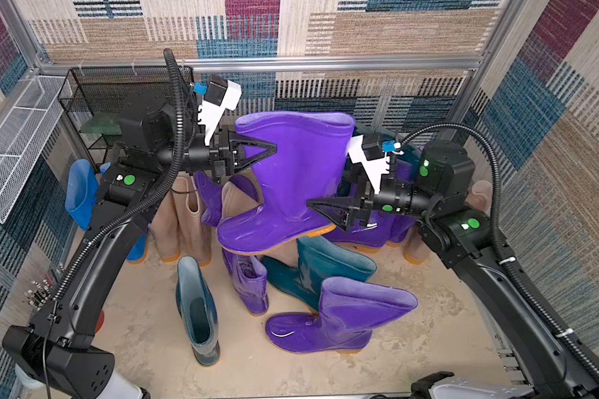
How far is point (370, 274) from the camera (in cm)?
69.1
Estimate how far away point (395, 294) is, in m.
0.650
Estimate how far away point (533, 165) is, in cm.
82.5
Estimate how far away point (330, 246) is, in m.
0.722
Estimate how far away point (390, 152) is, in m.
0.524
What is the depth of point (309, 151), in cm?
51.1
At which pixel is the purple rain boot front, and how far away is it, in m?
(361, 302), 0.642 m
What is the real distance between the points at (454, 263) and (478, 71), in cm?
73.1
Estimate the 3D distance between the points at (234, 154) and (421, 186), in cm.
28.1
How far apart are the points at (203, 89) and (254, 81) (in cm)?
58.5
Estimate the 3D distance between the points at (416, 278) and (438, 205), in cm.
53.4
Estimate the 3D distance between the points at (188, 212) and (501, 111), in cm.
84.4
